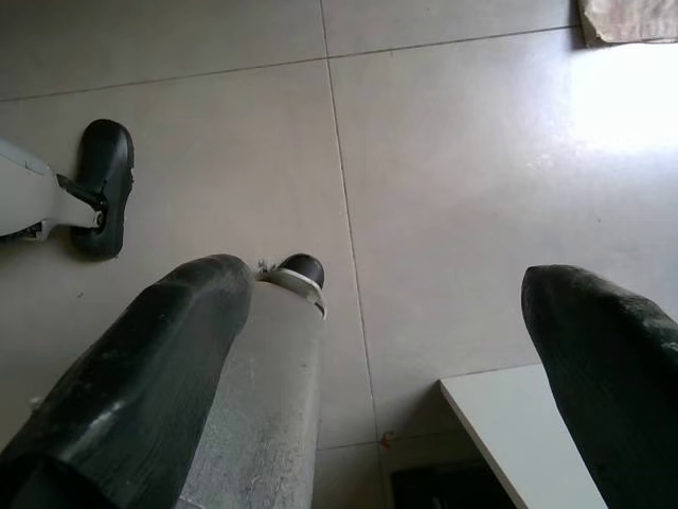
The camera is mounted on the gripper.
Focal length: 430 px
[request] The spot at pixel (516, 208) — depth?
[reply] 63.4cm
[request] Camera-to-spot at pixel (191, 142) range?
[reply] 60.9cm
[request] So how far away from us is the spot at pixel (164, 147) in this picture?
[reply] 61.0cm
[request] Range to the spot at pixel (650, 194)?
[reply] 63.8cm
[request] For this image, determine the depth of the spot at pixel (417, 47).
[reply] 60.6cm
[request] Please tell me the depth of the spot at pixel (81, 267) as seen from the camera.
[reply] 62.3cm
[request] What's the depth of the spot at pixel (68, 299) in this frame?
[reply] 62.5cm
